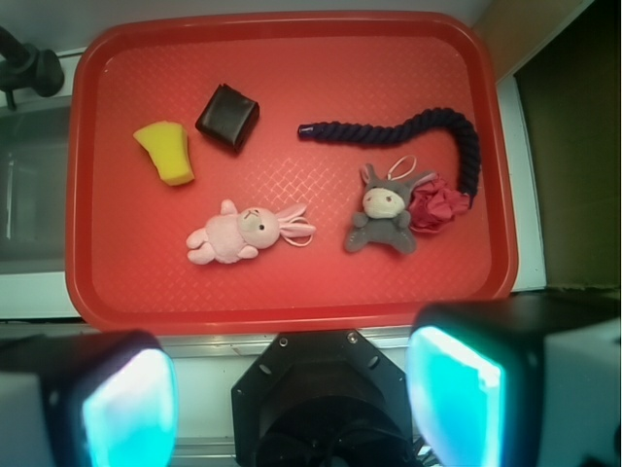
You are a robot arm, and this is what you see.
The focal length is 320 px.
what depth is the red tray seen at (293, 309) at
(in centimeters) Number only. 28.6
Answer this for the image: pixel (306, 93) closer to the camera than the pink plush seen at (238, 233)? no
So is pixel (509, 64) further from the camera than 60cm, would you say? no
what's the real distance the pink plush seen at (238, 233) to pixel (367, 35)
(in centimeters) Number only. 23.9
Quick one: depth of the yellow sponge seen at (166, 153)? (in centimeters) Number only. 27.3
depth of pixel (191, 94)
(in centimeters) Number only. 30.5
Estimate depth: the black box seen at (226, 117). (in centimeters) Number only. 28.1
